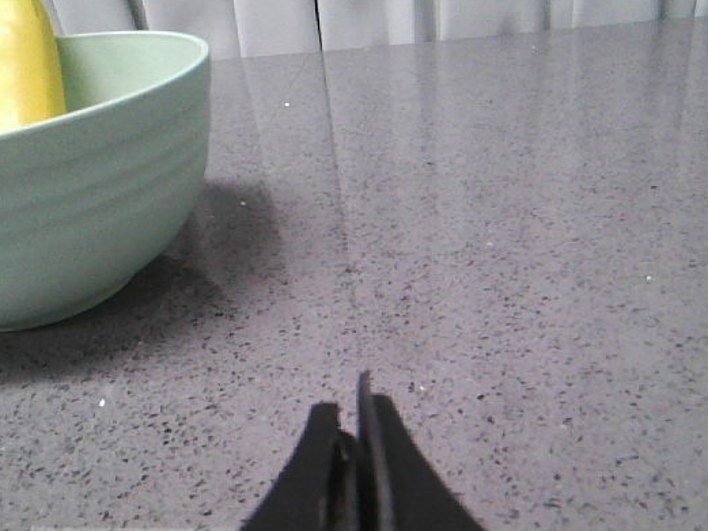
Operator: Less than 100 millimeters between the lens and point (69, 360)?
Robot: no
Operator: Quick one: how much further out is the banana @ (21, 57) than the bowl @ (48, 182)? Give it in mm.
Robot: approx. 106 millimeters
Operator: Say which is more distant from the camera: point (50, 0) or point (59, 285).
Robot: point (50, 0)
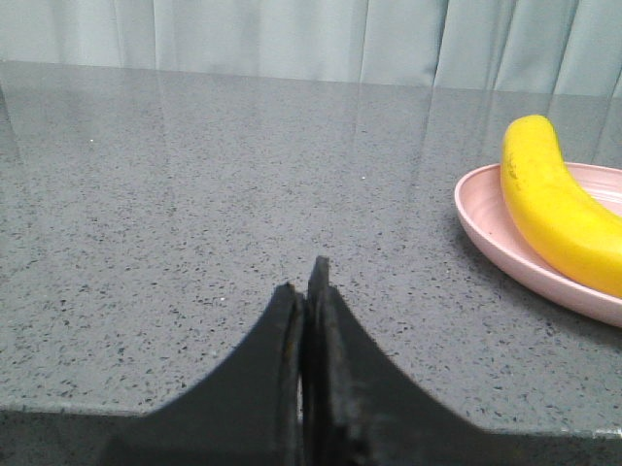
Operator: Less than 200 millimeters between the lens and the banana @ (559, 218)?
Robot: no
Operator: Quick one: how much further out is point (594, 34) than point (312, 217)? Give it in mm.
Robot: approx. 390 millimeters
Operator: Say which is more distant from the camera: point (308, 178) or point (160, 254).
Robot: point (308, 178)
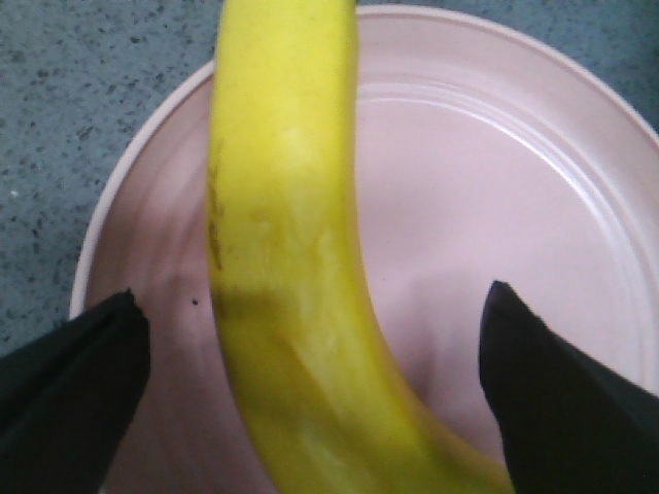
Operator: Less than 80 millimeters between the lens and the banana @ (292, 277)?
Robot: no
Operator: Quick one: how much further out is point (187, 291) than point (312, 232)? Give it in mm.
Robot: approx. 36 millimeters
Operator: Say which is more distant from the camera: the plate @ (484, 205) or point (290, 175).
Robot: the plate @ (484, 205)
